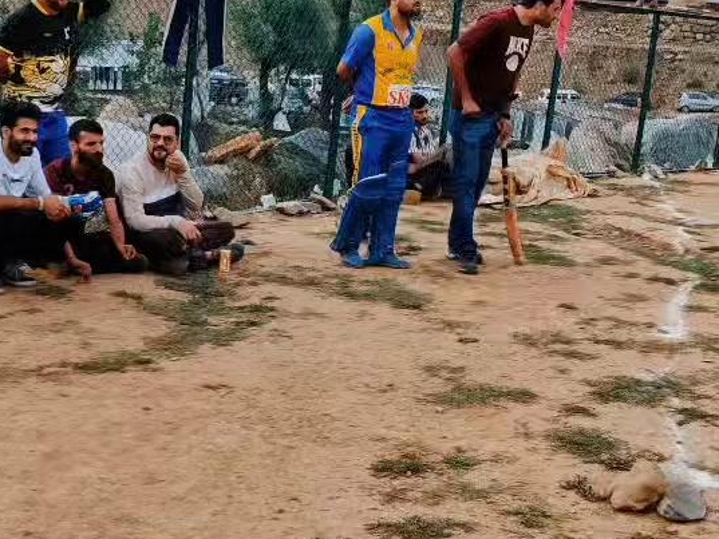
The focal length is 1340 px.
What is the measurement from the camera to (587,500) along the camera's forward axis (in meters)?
5.07

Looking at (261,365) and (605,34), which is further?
(605,34)

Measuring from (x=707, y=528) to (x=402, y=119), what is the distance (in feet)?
15.4

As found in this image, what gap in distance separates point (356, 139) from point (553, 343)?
7.80 ft

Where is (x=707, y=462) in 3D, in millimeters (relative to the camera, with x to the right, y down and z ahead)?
(1416, 781, 5555)

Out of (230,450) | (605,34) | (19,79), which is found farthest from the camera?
(605,34)

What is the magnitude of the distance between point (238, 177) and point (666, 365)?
620 cm

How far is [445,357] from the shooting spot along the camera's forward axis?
698 cm

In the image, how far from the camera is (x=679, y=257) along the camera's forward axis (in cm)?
997

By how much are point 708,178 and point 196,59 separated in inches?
281

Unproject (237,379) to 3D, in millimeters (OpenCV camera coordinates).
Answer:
(-576, 516, 6380)

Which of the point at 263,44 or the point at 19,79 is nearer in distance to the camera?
the point at 19,79

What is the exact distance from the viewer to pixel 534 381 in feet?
21.6

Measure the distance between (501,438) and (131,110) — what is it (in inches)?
305

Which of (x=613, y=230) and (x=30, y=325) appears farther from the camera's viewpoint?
(x=613, y=230)

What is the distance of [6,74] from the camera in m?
7.84

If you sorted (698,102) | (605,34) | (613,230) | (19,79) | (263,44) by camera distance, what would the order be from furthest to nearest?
(605,34) → (698,102) → (263,44) → (613,230) → (19,79)

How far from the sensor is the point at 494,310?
26.4 ft

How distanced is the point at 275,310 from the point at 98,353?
1354 mm

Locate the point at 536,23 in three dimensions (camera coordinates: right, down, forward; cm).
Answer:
(116, -162, 879)

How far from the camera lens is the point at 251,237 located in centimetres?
985

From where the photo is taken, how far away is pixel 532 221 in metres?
11.2

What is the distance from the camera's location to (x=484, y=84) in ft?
29.5
